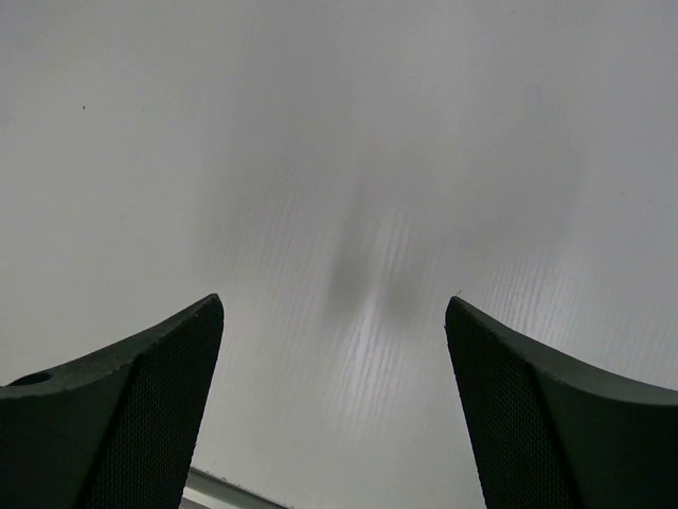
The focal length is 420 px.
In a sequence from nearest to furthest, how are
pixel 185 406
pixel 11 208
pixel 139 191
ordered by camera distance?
pixel 185 406
pixel 139 191
pixel 11 208

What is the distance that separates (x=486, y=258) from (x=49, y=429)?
0.248 meters

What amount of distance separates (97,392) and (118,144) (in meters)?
0.300

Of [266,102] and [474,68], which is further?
[266,102]

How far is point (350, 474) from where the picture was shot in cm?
28.6

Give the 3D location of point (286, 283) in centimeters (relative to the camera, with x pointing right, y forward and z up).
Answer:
(-3.8, 29.3, -2.1)

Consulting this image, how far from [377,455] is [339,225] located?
0.159m

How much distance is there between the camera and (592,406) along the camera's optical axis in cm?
6.3

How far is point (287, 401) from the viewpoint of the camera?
29.4 cm

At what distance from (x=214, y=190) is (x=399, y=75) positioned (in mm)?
153

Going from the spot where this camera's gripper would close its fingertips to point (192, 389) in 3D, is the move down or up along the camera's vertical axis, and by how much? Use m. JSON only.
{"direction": "down", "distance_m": 0.021}

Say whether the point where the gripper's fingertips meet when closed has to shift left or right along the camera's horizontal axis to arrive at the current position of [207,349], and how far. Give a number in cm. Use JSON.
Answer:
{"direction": "left", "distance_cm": 3.9}

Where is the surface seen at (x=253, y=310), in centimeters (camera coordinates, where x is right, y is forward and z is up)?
(-6.3, 29.8, -4.0)

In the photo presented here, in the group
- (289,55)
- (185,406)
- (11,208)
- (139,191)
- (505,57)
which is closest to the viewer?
(185,406)

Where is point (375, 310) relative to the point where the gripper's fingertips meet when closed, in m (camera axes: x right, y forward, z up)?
(0.026, 0.132, -0.020)

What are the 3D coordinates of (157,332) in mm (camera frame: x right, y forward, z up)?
(-47, 105, -20)

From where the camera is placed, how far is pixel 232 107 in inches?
11.81

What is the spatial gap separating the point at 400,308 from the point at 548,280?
9.4 cm

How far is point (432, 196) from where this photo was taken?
272 mm

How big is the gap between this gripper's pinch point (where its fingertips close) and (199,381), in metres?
0.051

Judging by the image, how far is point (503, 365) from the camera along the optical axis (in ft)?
0.318

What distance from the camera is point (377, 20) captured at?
0.278 meters

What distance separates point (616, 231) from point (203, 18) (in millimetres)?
318

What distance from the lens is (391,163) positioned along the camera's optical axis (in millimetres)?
277

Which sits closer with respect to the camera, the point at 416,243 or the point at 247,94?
the point at 416,243

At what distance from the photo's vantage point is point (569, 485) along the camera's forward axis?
0.234 ft

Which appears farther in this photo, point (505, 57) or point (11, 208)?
point (11, 208)
